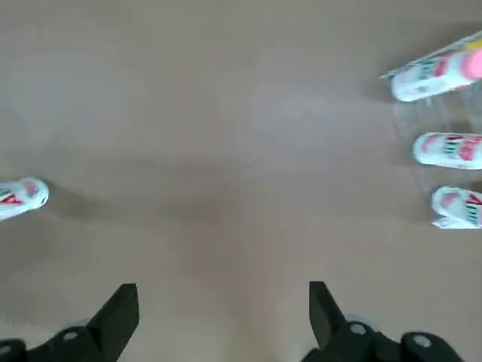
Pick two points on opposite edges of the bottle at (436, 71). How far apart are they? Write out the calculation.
Physical span ~ 5.8 cm
Edge pixels: (433, 58), (442, 93)
Span in pixels = sqrt((442 - 433)**2 + (93 - 58)**2) = 36 px
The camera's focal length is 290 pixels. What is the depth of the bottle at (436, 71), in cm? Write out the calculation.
Depth = focal length * physical span / span in pixels = 290 * 5.8 / 36 = 46.7 cm
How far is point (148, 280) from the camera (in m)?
0.675
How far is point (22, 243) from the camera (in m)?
0.660
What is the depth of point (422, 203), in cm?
64.1
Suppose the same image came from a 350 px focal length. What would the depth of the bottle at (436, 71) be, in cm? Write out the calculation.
Depth = focal length * physical span / span in pixels = 350 * 5.8 / 36 = 56.4 cm
